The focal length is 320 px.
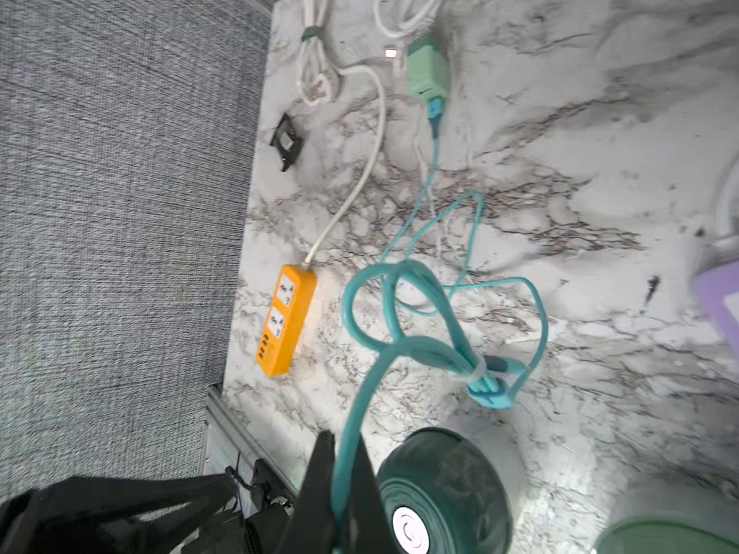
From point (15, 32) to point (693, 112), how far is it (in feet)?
2.31

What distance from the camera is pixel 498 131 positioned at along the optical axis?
0.980 ft

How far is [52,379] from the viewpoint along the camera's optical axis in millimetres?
471

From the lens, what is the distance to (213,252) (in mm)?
627

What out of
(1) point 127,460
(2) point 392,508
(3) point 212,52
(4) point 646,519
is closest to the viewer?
(4) point 646,519

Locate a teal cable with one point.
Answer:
(418,350)

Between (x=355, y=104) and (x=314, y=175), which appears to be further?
(x=314, y=175)

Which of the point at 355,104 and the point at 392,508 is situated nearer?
the point at 392,508

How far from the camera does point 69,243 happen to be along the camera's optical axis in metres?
0.45

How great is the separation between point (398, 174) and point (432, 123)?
0.203 feet

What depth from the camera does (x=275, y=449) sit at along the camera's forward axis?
50.4 cm

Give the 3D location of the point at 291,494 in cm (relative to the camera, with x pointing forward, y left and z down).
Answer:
(47.2, 12.0, 30.2)

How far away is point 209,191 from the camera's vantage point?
592 mm

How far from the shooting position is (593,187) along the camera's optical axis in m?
0.25

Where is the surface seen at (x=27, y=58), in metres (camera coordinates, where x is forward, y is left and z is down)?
(0.373, 0.456, -0.272)

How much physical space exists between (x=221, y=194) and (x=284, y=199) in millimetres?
192

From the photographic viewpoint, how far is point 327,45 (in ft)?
1.49

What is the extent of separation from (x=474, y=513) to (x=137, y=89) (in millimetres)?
661
